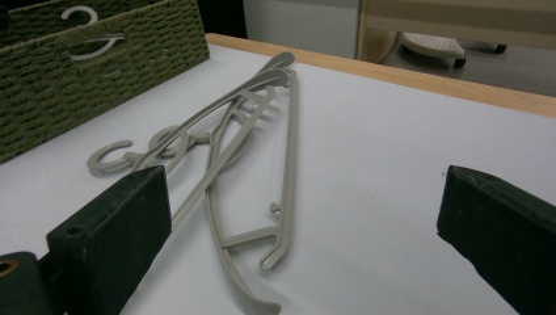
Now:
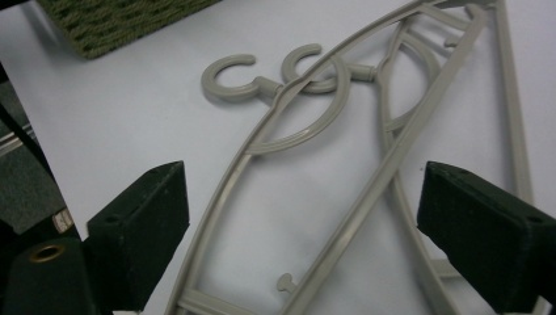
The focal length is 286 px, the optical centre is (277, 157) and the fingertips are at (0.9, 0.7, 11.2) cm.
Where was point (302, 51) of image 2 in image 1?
[164, 132]
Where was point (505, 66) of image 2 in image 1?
[291, 118]
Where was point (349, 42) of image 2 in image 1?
[193, 119]
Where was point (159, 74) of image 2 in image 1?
[55, 164]
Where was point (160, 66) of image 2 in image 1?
[58, 159]
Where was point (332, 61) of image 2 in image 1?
[180, 133]
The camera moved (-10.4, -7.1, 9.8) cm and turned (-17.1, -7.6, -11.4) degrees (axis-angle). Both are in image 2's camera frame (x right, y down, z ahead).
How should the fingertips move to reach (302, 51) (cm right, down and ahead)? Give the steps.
Same point in image 1: (164, 132)
Lens distortion: small
With the camera's turn undone = (164, 132) rotated by (17.1, 7.6, 11.4) degrees = (214, 25)
Disparity in x = 214 − 302 = -88 px
Pixels from centre = 214 − 277 = -63 px
Depth = (focal length × move right − pixels from centre × move ahead) / disparity = (286 × (-10.4) − (-63) × 9.8) / (-88) = (-2974.4 − (-617.4)) / (-88) = -2357 / (-88) = 26.8 cm
Right of the camera = (x − centre x) × depth / focal length = (302 − 277) × 26.8 / 286 = 2.3 cm
Down from the camera = (y − centre y) × depth / focal length = (51 − 157) × 26.8 / 286 = -9.9 cm
From the fingertips = (right, down, depth) − fingertips = (2.3, -9.9, 26.8) − (0.9, 0.7, 11.2) = (1.4, -10.6, 15.6) cm
Between the fingers? no
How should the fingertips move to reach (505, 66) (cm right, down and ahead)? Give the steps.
Same point in image 1: (291, 118)
Lens distortion: small
With the camera's turn undone = (291, 118) rotated by (17.1, 7.6, 11.4) degrees = (350, 31)
Disparity in x = 350 − 505 = -155 px
Pixels from centre = 350 − 277 = 73 px
Depth = (focal length × move right − pixels from centre × move ahead) / disparity = (286 × (-10.4) − 73 × 9.8) / (-155) = (-2974.4 − 715.4) / (-155) = -3689.8 / (-155) = 23.8 cm
Right of the camera ≈ 19.2 cm
Down from the camera ≈ -7.6 cm
From the fingertips = (right, down, depth) − fingertips = (19.2, -7.6, 23.8) − (0.9, 0.7, 11.2) = (18.3, -8.3, 12.6) cm
Between the fingers? no
